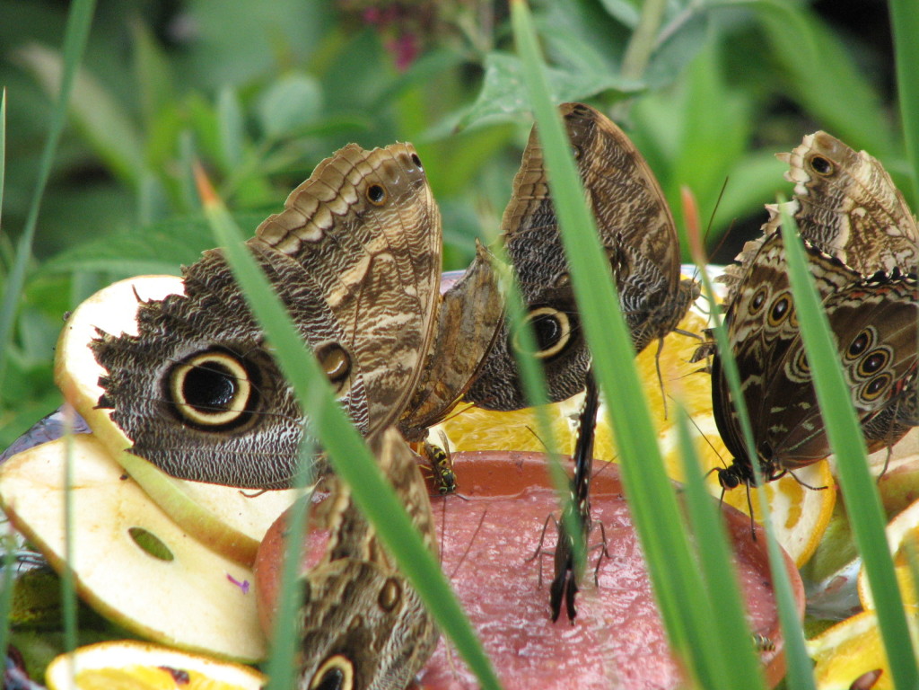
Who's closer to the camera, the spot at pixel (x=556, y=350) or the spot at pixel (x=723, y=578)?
spot at pixel (x=723, y=578)
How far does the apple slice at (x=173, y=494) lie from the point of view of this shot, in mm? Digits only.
289
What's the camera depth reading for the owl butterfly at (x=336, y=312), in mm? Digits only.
298
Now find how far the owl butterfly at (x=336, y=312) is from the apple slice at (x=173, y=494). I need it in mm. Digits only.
50
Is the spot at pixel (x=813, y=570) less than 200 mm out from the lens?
no
